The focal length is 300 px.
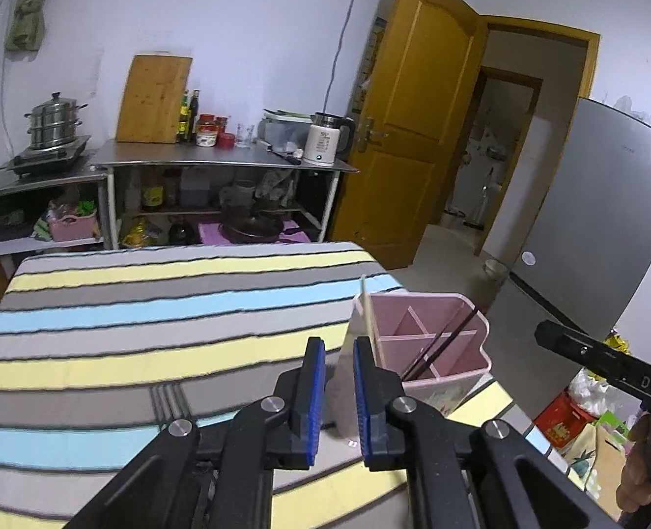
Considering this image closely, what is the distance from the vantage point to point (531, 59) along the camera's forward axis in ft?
6.313

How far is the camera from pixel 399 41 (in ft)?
3.926

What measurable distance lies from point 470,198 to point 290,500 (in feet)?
13.322

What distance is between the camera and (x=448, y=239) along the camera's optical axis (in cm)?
311.3

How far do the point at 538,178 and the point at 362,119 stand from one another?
1.984 m

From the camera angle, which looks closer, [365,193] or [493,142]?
[365,193]

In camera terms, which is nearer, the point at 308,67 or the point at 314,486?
the point at 314,486

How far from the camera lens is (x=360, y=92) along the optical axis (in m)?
1.652

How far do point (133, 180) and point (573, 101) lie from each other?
3.323 meters

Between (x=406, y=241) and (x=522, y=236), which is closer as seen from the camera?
(x=406, y=241)

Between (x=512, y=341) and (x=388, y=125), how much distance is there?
1.227m

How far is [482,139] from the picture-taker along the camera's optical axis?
3254 millimetres

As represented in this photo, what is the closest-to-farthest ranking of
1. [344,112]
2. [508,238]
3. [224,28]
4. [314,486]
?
[314,486] < [224,28] < [344,112] < [508,238]

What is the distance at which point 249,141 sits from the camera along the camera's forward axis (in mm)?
1402

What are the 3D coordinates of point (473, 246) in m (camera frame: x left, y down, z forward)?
(-1.665, -0.203, 3.121)

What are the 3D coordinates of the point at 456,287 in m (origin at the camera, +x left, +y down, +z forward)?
(-1.014, 0.176, 2.193)

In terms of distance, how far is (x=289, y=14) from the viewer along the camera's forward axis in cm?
119.2

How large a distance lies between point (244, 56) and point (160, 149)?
651mm

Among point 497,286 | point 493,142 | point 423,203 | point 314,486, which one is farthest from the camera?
point 493,142

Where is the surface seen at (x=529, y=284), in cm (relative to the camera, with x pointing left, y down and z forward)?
(-78.0, 7.5, 96.7)

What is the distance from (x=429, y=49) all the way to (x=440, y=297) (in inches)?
63.90

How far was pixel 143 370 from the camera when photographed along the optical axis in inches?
11.84

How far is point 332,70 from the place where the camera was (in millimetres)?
1500
